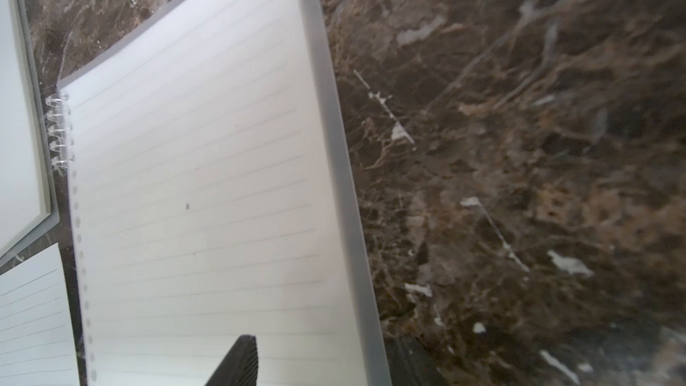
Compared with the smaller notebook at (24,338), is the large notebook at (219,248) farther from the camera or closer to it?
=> closer
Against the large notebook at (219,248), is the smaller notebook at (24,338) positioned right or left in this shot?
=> left
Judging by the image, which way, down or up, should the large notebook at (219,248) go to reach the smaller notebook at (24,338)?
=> down
